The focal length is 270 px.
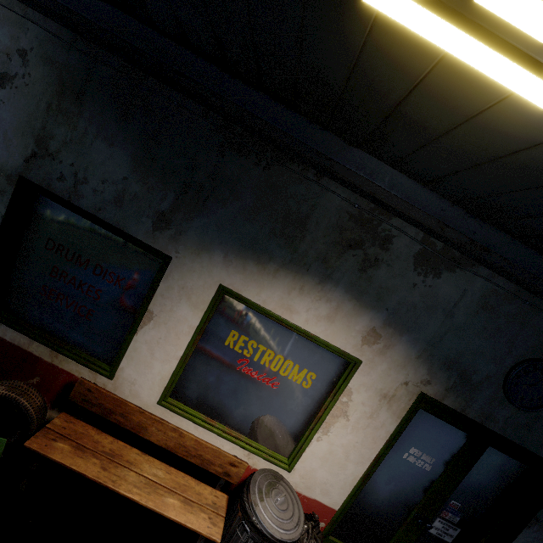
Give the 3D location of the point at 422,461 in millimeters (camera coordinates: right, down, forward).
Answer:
(1780, 2239, 3191)

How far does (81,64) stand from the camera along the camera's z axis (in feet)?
8.54

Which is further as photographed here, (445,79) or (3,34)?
(3,34)

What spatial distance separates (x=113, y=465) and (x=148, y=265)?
204 centimetres

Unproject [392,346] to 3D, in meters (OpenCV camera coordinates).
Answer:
(1.29, 0.80, 2.90)

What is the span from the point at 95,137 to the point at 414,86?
283 centimetres

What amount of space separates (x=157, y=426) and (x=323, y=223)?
2812 millimetres

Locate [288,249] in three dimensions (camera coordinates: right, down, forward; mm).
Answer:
(170, -222, 2789)

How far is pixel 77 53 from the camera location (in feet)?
8.48

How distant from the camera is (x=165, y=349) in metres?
3.00

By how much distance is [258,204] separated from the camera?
273 cm

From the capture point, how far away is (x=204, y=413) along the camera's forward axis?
3.16m

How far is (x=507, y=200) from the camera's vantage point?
1953mm

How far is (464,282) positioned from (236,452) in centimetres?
313

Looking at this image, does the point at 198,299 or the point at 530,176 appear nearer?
the point at 530,176

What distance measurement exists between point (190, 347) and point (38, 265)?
1.89 metres

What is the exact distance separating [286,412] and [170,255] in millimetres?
2184

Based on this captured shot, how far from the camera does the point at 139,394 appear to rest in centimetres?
310

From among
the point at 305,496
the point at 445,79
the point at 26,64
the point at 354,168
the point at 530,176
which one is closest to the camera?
the point at 445,79

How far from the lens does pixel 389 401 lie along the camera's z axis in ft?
9.82

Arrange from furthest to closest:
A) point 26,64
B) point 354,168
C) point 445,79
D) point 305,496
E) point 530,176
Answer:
point 305,496 → point 26,64 → point 354,168 → point 530,176 → point 445,79

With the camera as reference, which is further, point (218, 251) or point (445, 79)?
point (218, 251)

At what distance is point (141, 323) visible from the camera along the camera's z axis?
117 inches
